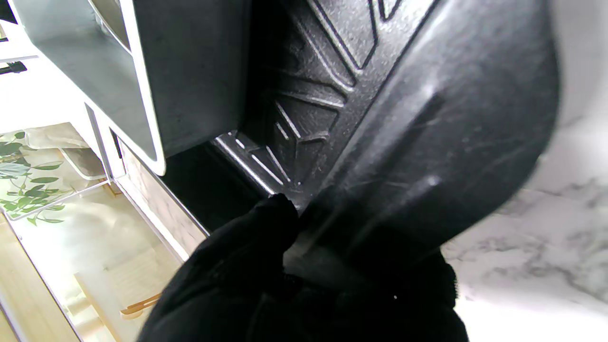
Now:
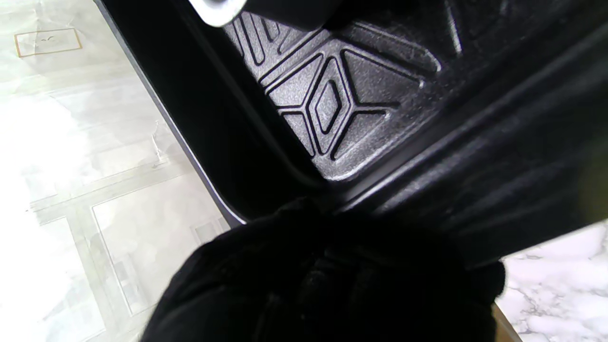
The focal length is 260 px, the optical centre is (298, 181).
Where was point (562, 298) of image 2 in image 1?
out of view
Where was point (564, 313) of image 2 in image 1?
out of view
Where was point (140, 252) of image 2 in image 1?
out of view
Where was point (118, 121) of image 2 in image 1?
out of view
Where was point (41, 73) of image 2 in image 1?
out of view
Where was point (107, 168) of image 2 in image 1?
out of view
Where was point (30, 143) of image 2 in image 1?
out of view
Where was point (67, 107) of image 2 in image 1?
out of view
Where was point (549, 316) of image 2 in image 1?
out of view
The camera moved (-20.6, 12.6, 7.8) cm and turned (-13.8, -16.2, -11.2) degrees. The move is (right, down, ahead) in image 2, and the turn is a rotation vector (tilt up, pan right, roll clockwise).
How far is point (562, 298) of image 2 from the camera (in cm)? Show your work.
In image 1: out of view, so can't triangulate
Depth by eye ≈ 31.2 cm
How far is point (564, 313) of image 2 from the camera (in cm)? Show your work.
In image 1: out of view, so can't triangulate
Depth by eye ≈ 31.8 cm
